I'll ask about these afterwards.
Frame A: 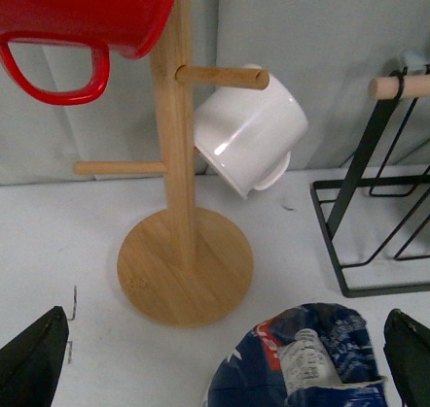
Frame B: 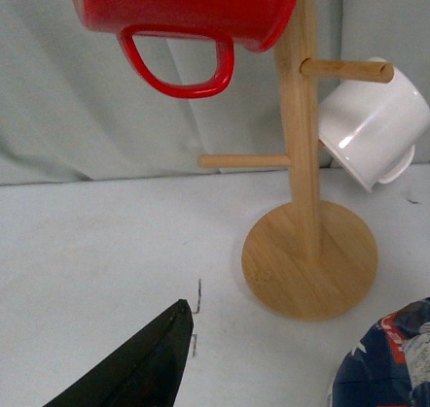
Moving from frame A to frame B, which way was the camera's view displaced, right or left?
left
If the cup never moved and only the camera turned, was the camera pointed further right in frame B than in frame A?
no
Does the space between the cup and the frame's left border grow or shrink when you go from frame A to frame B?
grow
